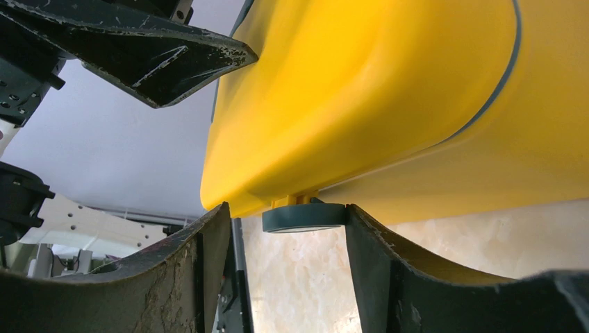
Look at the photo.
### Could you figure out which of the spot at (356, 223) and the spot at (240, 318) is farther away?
the spot at (240, 318)

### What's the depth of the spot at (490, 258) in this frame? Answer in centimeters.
18.0 cm

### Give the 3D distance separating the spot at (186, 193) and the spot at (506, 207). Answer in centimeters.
86.1 cm

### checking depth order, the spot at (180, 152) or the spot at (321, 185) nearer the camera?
the spot at (321, 185)

